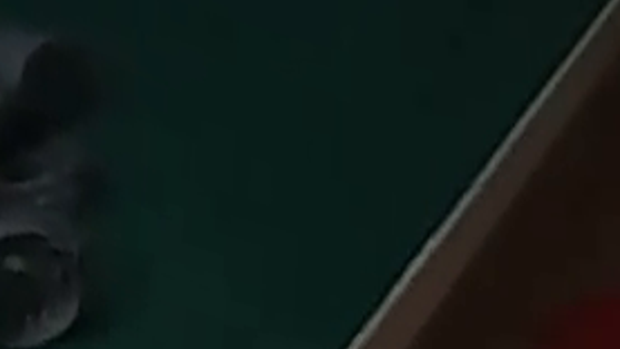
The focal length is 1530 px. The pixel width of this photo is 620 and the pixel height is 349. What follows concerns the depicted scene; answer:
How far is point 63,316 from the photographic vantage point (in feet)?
1.193

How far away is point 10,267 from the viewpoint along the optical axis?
1.178ft

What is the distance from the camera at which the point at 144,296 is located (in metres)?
0.379

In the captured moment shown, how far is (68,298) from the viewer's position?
0.363 m

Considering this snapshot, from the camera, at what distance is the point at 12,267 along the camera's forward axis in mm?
359

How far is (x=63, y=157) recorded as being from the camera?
0.429 meters

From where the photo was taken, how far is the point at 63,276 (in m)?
0.361

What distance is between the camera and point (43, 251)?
0.357 meters

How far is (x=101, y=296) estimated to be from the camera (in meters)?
0.373
